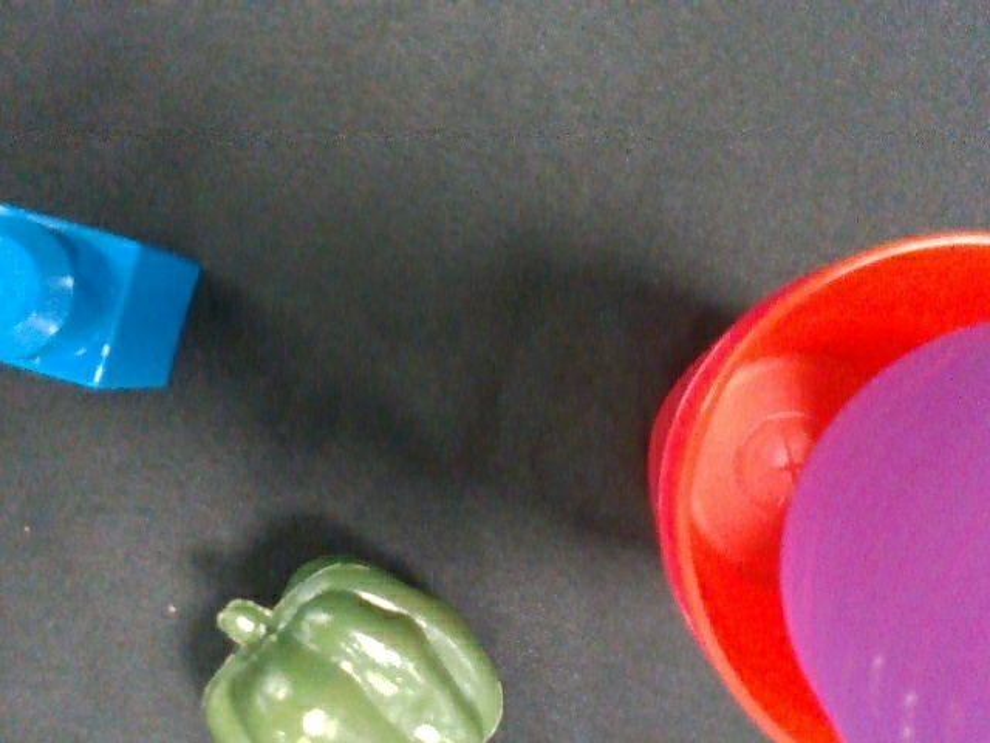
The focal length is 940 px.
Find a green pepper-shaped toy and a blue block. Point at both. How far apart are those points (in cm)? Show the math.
Green pepper-shaped toy: at (359, 658), depth: about 18.8 cm
Blue block: at (95, 302), depth: about 18.9 cm
Offset in the image plane: about 8.8 cm
Depth offset = 18.9 - 18.8 = 0.1 cm
Total distance = sqrt(offset in the image plane^2 + depth offset^2) = sqrt(8.8^2 + 0.1^2) = 8.8 cm
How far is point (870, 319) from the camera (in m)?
0.173
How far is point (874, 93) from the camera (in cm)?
22.5
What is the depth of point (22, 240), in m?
0.174
